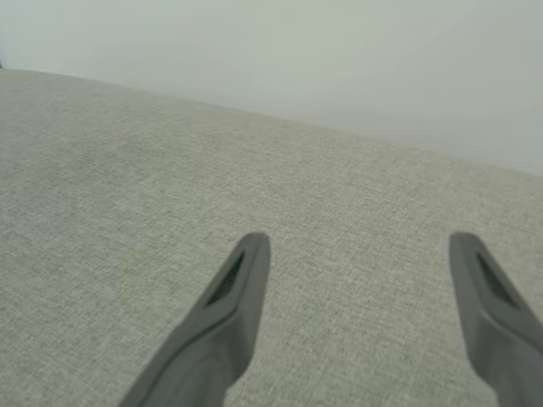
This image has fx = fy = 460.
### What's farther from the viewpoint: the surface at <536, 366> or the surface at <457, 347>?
The surface at <457, 347> is more distant.

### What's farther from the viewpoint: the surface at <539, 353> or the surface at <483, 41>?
The surface at <483, 41> is more distant.

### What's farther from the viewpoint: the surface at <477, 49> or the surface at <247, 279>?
The surface at <477, 49> is more distant.

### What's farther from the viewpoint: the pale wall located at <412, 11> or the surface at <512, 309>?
The pale wall located at <412, 11> is more distant.

